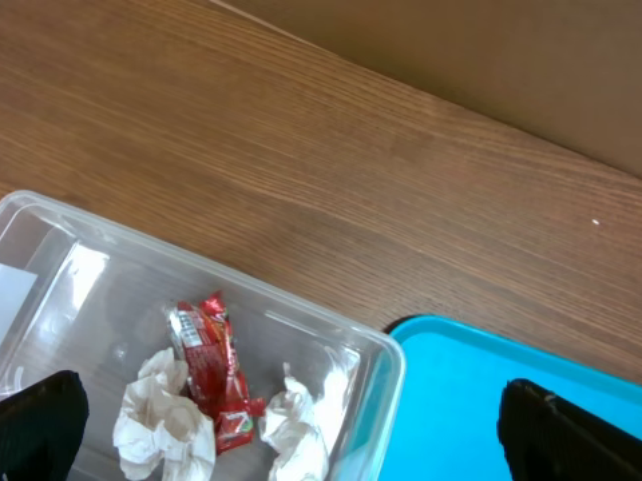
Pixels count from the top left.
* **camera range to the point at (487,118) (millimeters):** 469
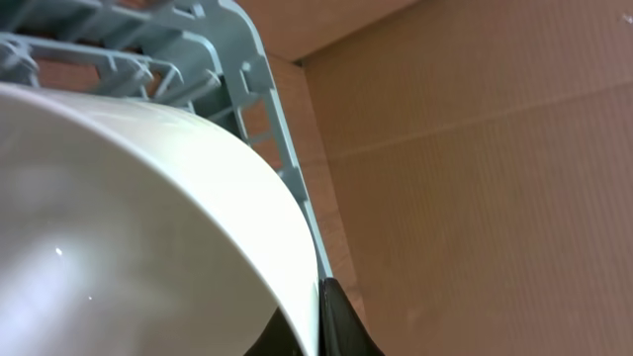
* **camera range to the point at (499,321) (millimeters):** 443
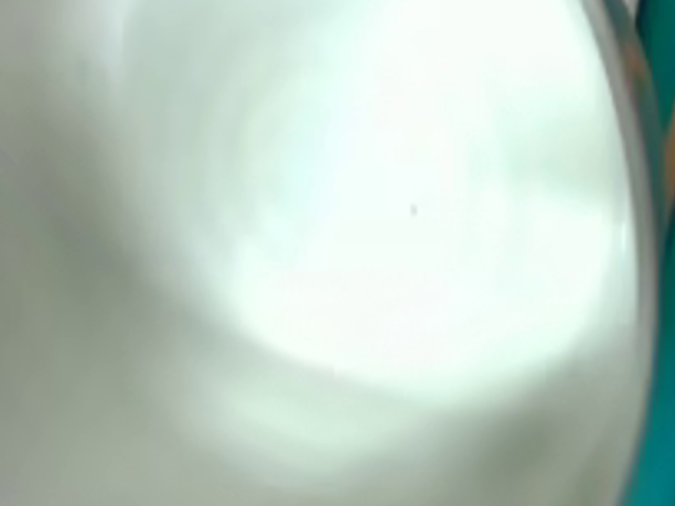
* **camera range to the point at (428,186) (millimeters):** 141
